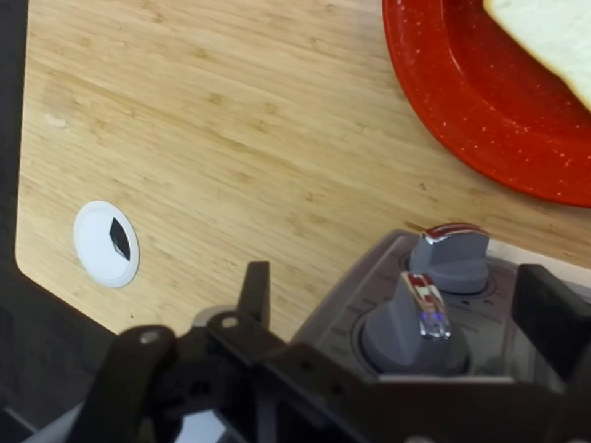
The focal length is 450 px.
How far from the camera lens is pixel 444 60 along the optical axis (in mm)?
275

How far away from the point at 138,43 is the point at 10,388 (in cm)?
257.4

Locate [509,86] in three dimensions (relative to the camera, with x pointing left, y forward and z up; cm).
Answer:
(-12.9, 26.7, 8.1)

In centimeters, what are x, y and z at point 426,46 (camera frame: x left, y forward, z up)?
(-8.1, 27.6, 10.8)

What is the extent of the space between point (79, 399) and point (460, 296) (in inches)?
90.25

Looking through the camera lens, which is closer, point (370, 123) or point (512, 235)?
point (512, 235)

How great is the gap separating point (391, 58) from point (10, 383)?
272.6 centimetres

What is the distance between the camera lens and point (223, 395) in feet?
0.382

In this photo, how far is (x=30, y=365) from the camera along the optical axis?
2220 mm

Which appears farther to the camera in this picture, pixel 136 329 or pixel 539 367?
pixel 539 367

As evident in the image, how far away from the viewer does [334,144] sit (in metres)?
0.335

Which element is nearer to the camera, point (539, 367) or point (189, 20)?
point (539, 367)

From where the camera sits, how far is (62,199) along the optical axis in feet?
1.634

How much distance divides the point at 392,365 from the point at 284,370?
2.65 inches

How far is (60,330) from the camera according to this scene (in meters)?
2.031

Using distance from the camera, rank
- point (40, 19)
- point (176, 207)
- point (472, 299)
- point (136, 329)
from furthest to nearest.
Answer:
point (40, 19) → point (176, 207) → point (472, 299) → point (136, 329)

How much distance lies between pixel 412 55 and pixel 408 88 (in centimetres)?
2.0

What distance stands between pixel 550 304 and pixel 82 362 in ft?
7.224

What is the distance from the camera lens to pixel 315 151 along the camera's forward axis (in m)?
0.343

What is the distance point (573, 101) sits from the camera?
253 millimetres

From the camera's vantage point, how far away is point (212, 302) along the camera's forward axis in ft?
1.405

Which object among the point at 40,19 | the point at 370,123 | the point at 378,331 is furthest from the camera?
the point at 40,19

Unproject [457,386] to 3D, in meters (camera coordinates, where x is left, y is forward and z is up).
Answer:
(-0.034, 0.094, -0.035)
